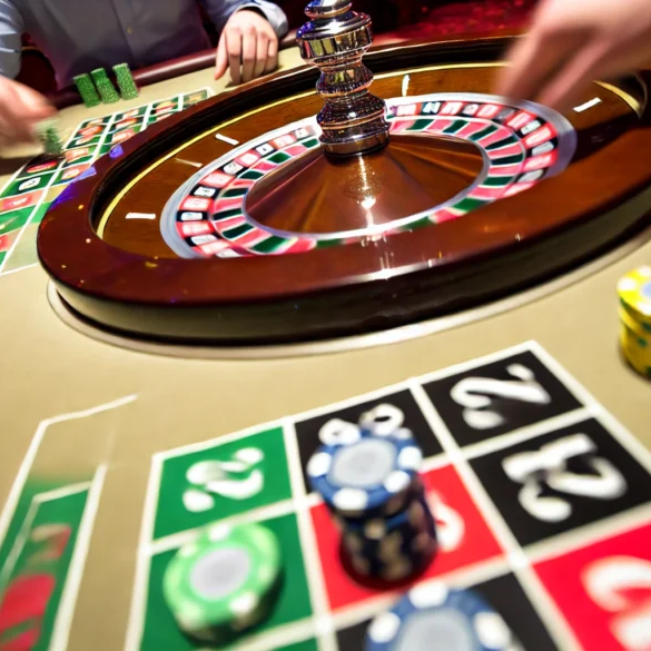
the depth at pixel (307, 522)?
A) 43.4 cm B) 26.3 cm
B
Distance between pixel (318, 357) and the single green chip located at (224, 579) please
A) 18.8 cm B) 6.3 cm C) 13.1 cm D) 9.1 cm
C
the camera and the single green chip located at (224, 579) more than 54 cm apart?
A) No B) Yes
A
Give the 3D distance separating pixel (307, 522) and pixel (302, 543).
0.9 cm
What's the camera depth reading for pixel (640, 6)?
A) 10.4 cm B) 15.4 cm C) 33.6 cm D) 22.7 cm
C
Which is more close to camera, pixel (318, 357) or pixel (302, 543)?
A) pixel (302, 543) B) pixel (318, 357)
A
